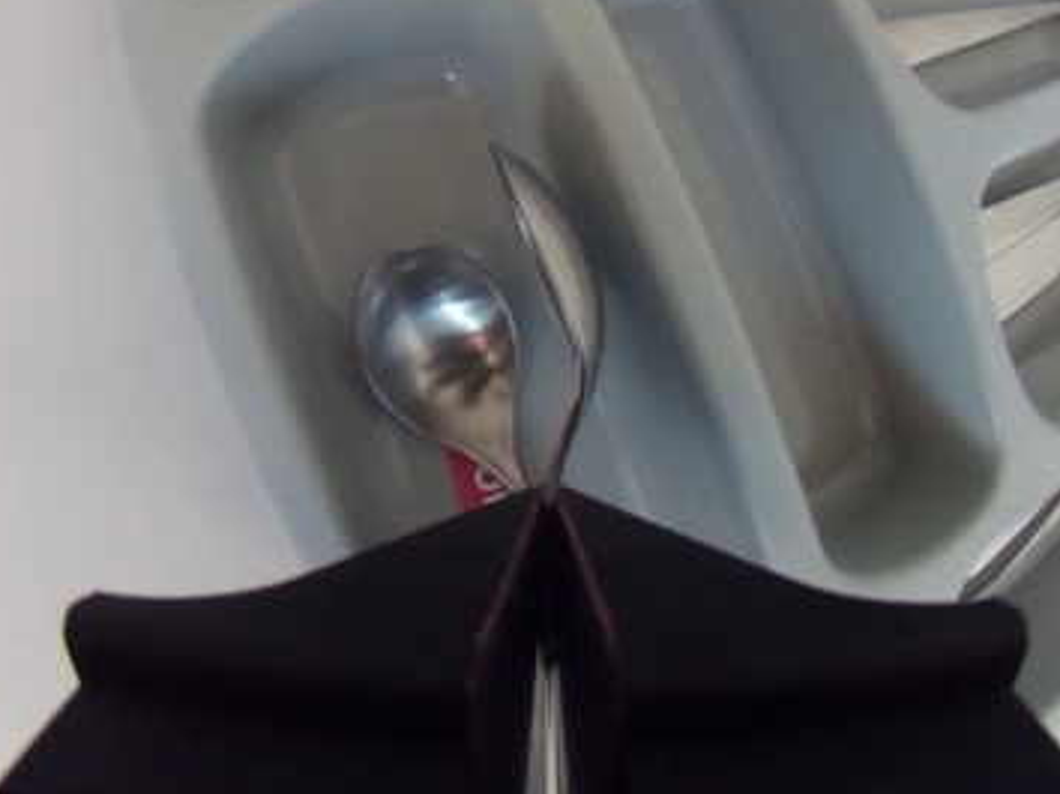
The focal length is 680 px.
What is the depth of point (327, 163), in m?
0.12
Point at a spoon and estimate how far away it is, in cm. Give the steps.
Location: (435, 316)
Edges: (432, 243), (440, 441)
Apparent span = sqrt((440 - 432)^2 + (441 - 243)^2) = 198 px
Actual span: about 3.3 cm
Depth = focal length * actual span / apparent span = 680 * 3.3 / 198 = 11.3 cm
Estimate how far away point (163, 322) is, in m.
0.12
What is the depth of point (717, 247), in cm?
13.5
